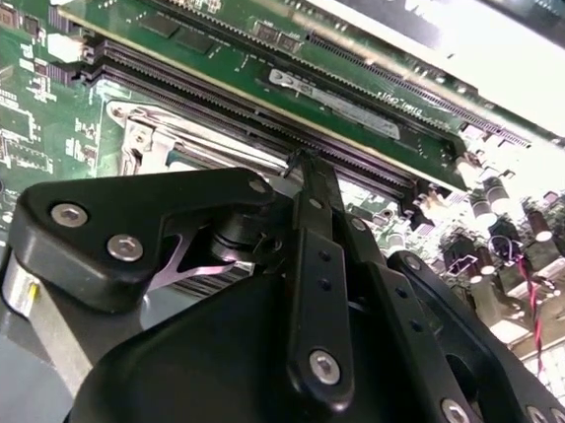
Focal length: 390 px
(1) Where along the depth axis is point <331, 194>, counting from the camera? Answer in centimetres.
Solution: about 13.6 centimeters
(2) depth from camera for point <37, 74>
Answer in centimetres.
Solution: about 15.6 centimeters
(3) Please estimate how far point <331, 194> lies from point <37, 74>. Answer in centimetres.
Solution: about 12.9 centimeters
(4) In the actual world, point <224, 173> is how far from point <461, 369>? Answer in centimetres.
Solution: about 8.2 centimeters
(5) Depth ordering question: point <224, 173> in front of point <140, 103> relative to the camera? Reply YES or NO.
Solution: YES
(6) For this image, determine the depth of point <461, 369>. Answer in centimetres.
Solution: about 10.0 centimeters
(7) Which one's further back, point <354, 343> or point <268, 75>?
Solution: point <268, 75>
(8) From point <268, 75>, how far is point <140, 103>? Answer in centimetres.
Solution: about 6.4 centimeters
